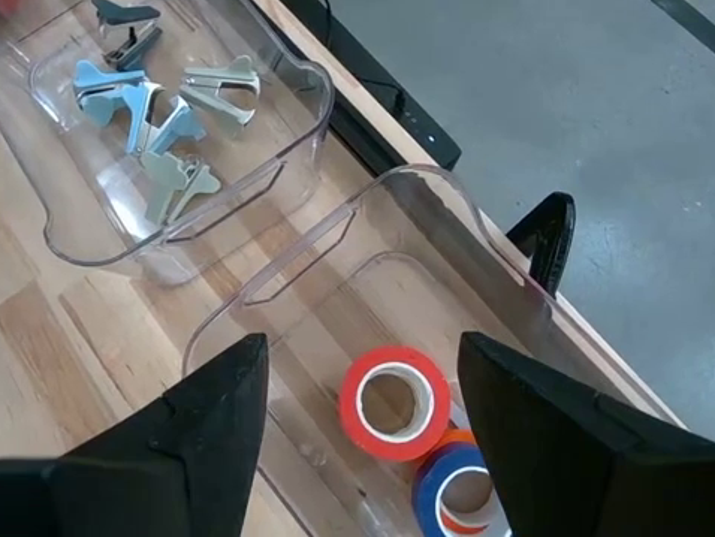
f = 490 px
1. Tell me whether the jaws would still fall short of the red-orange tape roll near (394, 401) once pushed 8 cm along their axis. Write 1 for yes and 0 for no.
1
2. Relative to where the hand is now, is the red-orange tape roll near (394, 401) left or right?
right
